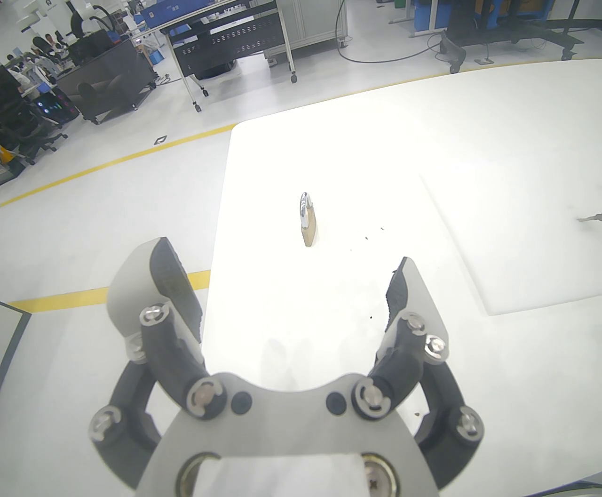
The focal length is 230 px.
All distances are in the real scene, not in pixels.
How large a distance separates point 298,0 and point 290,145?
9.760 feet

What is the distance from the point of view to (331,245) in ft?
0.928

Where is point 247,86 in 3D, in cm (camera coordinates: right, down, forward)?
(-47.7, -172.7, 235.5)

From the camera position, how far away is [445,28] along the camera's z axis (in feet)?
7.049

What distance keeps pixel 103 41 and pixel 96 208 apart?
238.4 centimetres

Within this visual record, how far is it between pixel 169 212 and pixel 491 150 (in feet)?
5.346

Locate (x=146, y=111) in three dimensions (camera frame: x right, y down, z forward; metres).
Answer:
(-1.790, -1.672, 2.655)

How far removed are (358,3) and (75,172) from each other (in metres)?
5.103

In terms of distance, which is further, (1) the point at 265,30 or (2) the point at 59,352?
(1) the point at 265,30

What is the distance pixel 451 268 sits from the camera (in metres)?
0.236

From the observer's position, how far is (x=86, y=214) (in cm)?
176.2

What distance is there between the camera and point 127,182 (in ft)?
6.073

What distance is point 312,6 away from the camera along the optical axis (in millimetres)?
2214

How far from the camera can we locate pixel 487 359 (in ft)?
0.615

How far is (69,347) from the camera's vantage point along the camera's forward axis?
3.818ft

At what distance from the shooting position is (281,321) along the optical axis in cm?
24.5

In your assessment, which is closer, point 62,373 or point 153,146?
point 62,373

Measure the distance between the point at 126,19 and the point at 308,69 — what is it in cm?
331.1

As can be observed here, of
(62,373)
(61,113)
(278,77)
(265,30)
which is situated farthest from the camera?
(61,113)

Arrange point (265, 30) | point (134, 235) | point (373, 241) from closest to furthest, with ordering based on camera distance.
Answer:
point (373, 241), point (134, 235), point (265, 30)

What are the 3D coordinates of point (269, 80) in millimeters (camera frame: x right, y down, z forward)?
(-240, -1760, 2312)

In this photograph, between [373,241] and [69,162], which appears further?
[69,162]

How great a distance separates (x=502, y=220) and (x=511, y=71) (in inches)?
15.97
